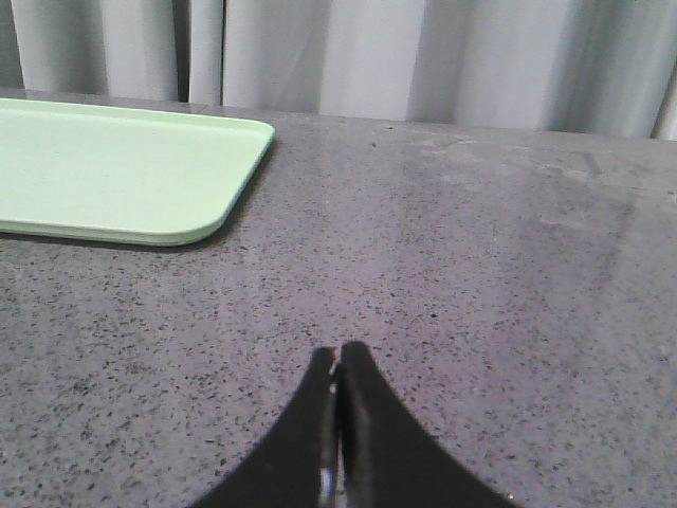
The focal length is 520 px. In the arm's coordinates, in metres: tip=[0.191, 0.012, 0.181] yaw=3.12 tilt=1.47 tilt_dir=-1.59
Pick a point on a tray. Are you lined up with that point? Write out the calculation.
Tray: at (105, 168)
Where the gripper would land if it went straight down: below the picture
Error right in the picture ≈ -0.189 m
Error up in the picture ≈ 0.308 m
Picture right, in the arm's axes = (cos(yaw), sin(yaw)) = (cos(3.12), sin(3.12)) = (-1.000, 0.022)
Picture up, in the arm's axes = (-sin(yaw), cos(yaw)) = (-0.022, -1.000)
Move = error right × picture right + error up × picture up = -0.189 × (-1.000, 0.022) + 0.308 × (-0.022, -1.000) = (0.182, -0.312) m
Goal = tip + move = (0.191, 0.012) + (0.182, -0.312) = (0.373, -0.300) m
Distance to move = √(0.182² + (-0.312)²) = 0.361 m
Lined up (within 0.02 m)? 0.361 ≥ 0.02, so no
